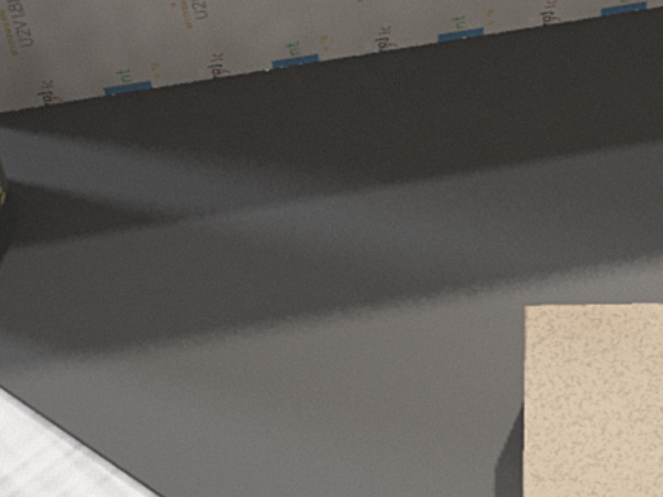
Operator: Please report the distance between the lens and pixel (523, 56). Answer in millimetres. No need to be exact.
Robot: 598mm.
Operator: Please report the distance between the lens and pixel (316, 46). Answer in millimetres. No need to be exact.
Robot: 603mm.
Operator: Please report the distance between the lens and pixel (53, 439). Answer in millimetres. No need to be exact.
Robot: 504mm.
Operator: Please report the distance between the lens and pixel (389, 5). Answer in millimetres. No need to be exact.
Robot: 593mm.
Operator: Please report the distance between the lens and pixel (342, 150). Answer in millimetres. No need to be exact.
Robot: 574mm.
